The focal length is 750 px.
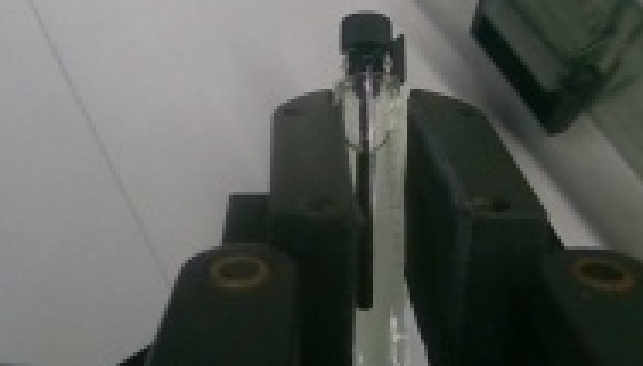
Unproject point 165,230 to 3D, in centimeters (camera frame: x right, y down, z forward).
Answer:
(-3.1, 0.9, 14.8)

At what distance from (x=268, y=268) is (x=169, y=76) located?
3.76 inches

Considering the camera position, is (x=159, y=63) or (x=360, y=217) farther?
(x=159, y=63)

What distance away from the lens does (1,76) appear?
16.1 cm

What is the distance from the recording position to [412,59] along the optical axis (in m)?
0.155

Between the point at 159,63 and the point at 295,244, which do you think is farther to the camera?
the point at 159,63

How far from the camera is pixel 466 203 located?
7.6 cm

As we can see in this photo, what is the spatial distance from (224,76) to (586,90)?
73 millimetres

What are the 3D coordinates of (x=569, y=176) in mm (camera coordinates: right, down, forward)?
(48, -2, 145)

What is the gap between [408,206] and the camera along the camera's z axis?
92 millimetres

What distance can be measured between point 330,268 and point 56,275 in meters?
0.089

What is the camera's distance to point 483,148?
88 mm

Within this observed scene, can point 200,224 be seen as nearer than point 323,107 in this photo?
No

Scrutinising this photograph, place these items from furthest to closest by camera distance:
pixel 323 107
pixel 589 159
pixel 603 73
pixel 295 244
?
pixel 589 159
pixel 603 73
pixel 323 107
pixel 295 244

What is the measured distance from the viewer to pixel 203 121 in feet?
0.506

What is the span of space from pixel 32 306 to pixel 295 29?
3.05 inches

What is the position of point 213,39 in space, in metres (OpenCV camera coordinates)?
(-0.024, -0.031, 0.159)

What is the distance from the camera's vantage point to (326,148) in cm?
8.9

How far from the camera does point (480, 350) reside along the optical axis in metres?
0.077

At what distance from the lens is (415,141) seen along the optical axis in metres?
0.092

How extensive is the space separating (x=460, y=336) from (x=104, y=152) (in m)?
0.100

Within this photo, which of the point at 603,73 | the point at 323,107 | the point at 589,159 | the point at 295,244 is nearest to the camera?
the point at 295,244

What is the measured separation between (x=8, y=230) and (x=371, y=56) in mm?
95
